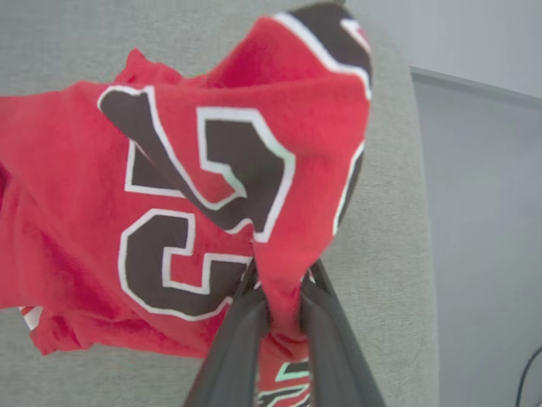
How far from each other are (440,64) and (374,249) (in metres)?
0.64

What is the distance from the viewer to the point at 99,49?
0.23 metres

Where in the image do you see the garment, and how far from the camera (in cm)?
(53, 198), 12.5 cm

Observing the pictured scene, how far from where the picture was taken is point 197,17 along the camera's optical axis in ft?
0.88

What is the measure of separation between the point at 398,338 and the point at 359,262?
0.208 feet

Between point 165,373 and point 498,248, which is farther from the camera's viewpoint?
point 498,248

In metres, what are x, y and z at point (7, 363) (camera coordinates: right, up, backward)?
(-0.163, -0.099, -0.169)

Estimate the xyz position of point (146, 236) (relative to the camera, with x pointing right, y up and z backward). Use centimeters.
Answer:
(-5.3, -1.4, -12.1)

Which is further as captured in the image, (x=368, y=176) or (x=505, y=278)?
(x=505, y=278)

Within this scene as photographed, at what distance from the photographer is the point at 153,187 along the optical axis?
0.401 ft

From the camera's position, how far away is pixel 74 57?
0.740 ft

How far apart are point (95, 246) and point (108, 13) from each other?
0.23 metres

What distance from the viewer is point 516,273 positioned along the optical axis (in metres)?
0.74

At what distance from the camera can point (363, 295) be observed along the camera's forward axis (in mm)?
228

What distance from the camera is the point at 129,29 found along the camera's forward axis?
0.809 ft

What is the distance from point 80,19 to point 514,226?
1035 millimetres

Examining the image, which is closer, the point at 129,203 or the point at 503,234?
the point at 129,203

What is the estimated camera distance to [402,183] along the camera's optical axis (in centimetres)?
26.5
